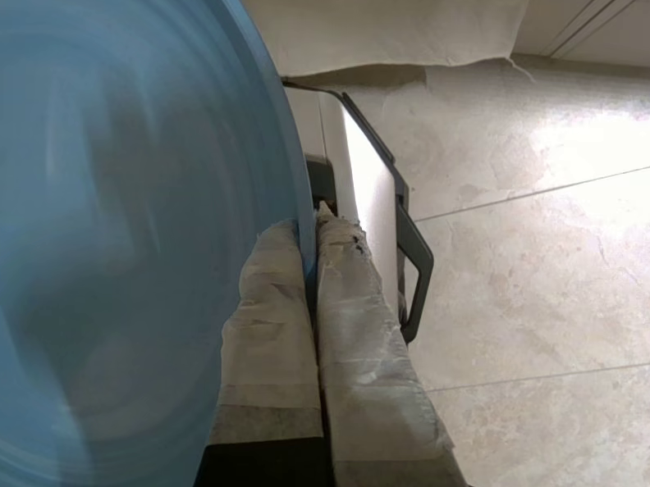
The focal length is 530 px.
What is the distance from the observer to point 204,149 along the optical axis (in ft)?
0.496

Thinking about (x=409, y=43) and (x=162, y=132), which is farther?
(x=409, y=43)

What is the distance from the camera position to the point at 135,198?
164 millimetres

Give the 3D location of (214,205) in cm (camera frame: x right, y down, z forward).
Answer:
(-3.3, -1.1, 15.5)

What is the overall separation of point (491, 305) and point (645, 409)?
318 millimetres

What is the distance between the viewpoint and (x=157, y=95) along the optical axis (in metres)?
0.151

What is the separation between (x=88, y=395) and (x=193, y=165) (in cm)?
9.0

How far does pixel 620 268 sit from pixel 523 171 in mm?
231

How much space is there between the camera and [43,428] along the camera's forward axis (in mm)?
172

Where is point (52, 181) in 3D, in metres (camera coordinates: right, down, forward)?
(-0.091, -0.021, 0.168)

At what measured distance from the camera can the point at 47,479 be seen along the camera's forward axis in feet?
0.541

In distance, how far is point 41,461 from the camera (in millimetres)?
168

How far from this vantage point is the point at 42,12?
0.149 metres

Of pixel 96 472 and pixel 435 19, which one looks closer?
pixel 96 472

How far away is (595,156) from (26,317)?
0.950 meters

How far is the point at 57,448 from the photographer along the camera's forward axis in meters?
0.170

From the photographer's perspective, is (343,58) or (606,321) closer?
(343,58)

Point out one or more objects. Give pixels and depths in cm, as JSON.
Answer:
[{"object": "plate", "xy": [7, 243], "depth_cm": 17.3}]
